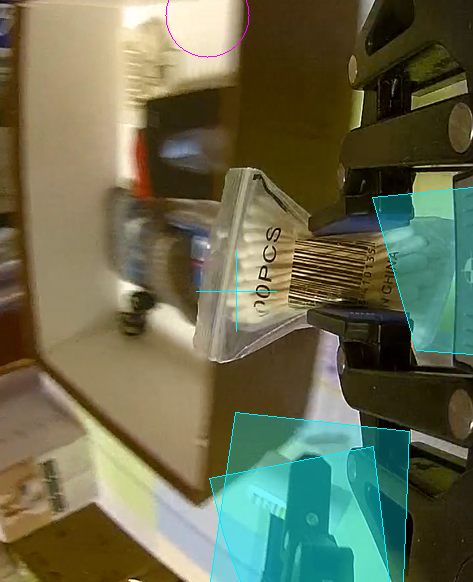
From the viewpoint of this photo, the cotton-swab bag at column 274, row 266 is 0.14 metres away.
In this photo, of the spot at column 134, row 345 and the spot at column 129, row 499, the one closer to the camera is the spot at column 134, row 345.
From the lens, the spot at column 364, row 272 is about 0.13 metres away.
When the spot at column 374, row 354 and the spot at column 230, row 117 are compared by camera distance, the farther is the spot at column 230, row 117.
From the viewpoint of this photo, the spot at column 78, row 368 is 0.45 metres away.
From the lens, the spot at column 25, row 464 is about 0.61 metres away.
